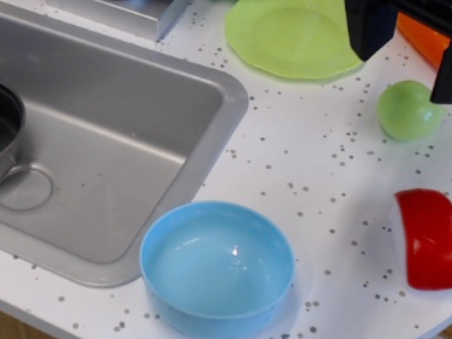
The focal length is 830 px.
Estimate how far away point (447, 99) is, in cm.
42.9
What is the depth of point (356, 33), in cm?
45.1
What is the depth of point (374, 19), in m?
0.447
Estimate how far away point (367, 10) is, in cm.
43.5
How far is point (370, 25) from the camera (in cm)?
44.8
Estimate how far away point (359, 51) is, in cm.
46.0
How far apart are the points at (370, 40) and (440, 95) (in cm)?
5.1
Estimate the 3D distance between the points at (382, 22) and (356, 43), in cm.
1.8
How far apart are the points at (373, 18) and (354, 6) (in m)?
0.015
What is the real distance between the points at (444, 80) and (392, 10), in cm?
5.7
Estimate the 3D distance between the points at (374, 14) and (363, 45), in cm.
2.0
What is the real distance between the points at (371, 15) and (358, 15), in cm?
0.8
